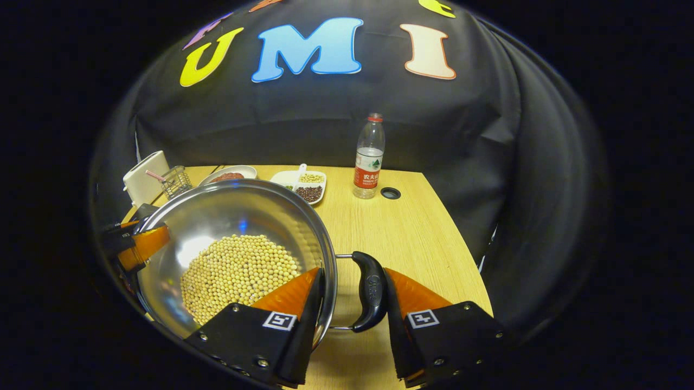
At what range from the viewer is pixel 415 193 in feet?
1.51

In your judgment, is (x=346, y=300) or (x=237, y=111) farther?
(x=237, y=111)

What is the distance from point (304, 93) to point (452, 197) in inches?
25.42

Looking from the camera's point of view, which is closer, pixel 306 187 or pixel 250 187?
pixel 250 187

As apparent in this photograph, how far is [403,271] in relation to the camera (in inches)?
9.93

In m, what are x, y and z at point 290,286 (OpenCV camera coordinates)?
(-0.039, 0.067, 0.099)

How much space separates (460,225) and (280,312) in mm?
722

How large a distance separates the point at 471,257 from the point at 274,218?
35.6 centimetres

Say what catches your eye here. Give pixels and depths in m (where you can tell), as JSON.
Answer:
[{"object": "water bottle", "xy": [368, 157]}, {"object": "pot", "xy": [228, 216], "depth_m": 0.206}]

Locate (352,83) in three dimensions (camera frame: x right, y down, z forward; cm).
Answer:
(1.3, -37.9, 39.6)

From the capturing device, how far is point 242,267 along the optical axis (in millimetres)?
168

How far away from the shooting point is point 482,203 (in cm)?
51.9

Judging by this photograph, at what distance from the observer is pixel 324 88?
16.02 inches

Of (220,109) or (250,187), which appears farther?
(220,109)

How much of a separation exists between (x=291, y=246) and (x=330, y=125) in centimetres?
43.1

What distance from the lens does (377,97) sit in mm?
419

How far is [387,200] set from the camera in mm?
423

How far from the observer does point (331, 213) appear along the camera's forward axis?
1.234 ft
